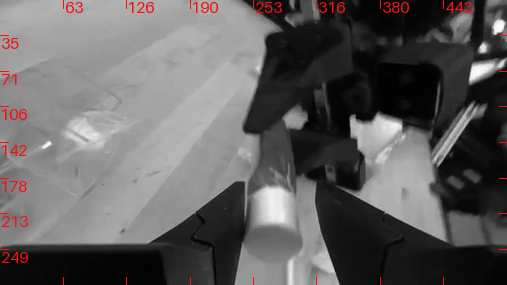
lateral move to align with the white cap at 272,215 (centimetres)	0.4 left
